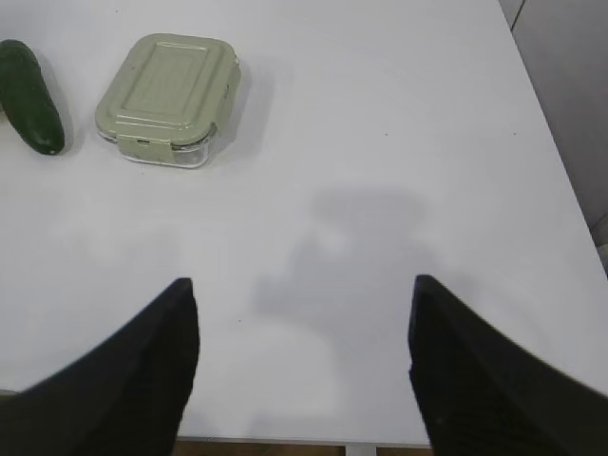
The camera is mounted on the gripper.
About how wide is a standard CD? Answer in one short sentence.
A standard CD is about 12 centimetres across.
What's the depth to the lunch box at (169, 97)? Round it.
roughly 16in
From where this photo was taken, how far away is the spot at (471, 357)? Round it.
roughly 3in
camera to the spot at (233, 224) distance pls
Round it.
roughly 16in
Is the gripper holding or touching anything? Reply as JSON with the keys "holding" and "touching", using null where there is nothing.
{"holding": null, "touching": null}
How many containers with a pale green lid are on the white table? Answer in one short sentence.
There is one container with a pale green lid.
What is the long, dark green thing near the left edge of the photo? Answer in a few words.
It looks like a cucumber.
